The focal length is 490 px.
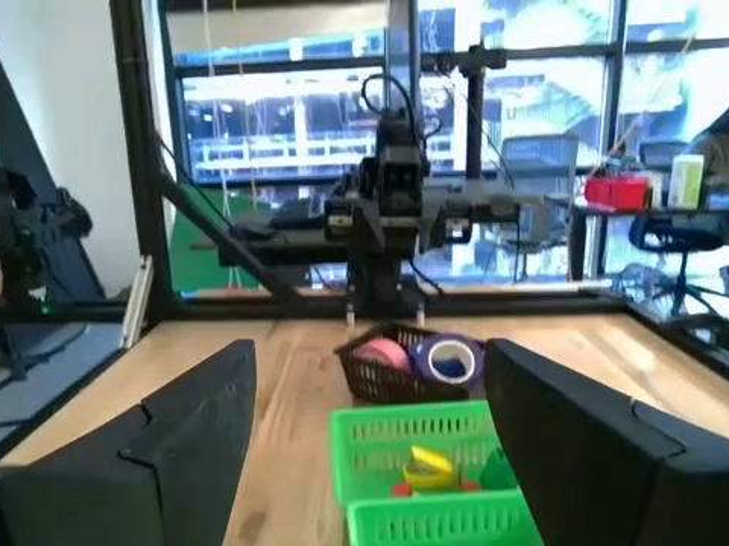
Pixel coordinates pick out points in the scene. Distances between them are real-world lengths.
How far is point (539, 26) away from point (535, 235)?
4.720 ft

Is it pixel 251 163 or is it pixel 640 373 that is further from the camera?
pixel 251 163

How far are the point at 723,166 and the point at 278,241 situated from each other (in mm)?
2622

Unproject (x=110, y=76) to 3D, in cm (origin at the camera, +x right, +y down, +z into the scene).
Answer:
(-154.1, -119.1, 285.7)

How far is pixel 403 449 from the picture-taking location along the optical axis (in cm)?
40.0

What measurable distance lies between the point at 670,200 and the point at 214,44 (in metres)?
2.807

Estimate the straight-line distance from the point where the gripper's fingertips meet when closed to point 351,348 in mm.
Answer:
425

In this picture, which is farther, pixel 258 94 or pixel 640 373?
pixel 258 94

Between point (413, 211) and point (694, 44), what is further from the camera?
point (694, 44)

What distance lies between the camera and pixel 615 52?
10.679 feet

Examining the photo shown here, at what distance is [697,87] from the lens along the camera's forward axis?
10.977 ft

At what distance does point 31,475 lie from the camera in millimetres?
36

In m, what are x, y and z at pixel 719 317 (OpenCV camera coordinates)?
(0.451, 0.057, 0.652)

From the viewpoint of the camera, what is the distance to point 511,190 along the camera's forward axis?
118.3 cm

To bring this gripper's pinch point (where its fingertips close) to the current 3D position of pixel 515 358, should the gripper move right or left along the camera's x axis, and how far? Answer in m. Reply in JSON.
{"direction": "right", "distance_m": 0.025}

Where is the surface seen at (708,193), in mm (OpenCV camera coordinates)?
(1654, -384, 2462)

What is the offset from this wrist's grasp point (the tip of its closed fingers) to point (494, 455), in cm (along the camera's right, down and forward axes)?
(9.3, 11.8, 26.3)

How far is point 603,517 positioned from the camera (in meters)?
0.070

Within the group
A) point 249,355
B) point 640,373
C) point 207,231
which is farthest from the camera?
point 207,231

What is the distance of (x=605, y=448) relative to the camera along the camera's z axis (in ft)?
0.228

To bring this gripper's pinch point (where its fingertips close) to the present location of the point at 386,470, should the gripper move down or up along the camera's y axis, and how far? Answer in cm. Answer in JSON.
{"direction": "down", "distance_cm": 14.2}

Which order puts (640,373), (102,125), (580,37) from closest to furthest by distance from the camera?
(640,373)
(102,125)
(580,37)

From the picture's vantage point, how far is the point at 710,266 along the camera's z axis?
333.4 centimetres

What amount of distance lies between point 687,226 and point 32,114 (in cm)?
379.9

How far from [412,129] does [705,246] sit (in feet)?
9.045

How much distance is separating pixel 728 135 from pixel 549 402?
10.718 ft

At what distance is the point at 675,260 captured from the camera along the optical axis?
3114 millimetres
